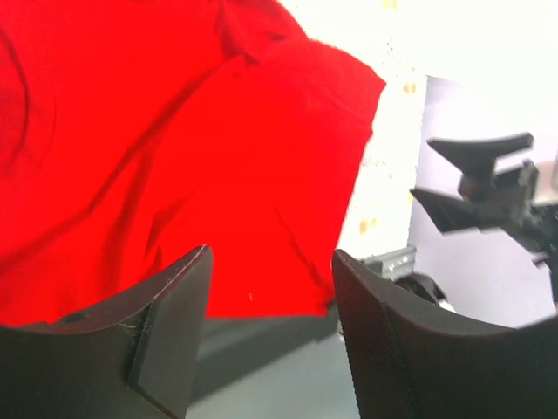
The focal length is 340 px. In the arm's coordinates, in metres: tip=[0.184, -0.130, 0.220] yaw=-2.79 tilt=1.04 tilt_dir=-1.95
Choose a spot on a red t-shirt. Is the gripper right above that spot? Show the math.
Red t-shirt: at (169, 127)
Going straight down, the gripper lands at: (87, 204)
Error right in the image: about 0.078 m
Error up in the image: about 0.065 m
Image right, in the arm's axes = (cos(yaw), sin(yaw)) = (cos(-2.79), sin(-2.79)) = (-0.939, -0.344)
Image up, in the arm's axes = (-sin(yaw), cos(yaw)) = (0.344, -0.939)
Move = error right * image right + error up * image up = 0.078 * (-0.939, -0.344) + 0.065 * (0.344, -0.939) = (-0.051, -0.088) m
Target = tip + move = (0.184, -0.130) + (-0.051, -0.088) = (0.133, -0.218) m
Distance to move = sqrt((-0.051)^2 + (-0.088)^2) = 0.102 m
Lined up (within 0.02 m)? 0.102 >= 0.02, so no
